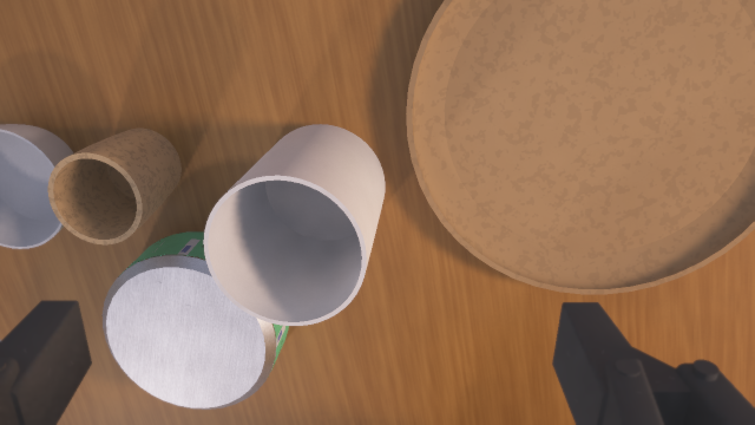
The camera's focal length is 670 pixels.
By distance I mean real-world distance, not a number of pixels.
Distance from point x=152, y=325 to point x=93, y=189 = 6.8 cm
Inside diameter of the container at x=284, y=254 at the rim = 5.7 cm
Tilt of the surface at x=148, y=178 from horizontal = 88°
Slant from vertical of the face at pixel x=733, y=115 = 90°
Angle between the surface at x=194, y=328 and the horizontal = 0°
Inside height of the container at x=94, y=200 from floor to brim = 4.1 cm
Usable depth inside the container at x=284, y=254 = 7.2 cm
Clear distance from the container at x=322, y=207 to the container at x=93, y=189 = 3.7 cm
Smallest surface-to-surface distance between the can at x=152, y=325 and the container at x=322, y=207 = 1.9 cm
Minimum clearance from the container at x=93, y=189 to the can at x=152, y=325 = 1.6 cm
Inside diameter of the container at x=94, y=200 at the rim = 3.6 cm
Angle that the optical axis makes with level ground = 67°
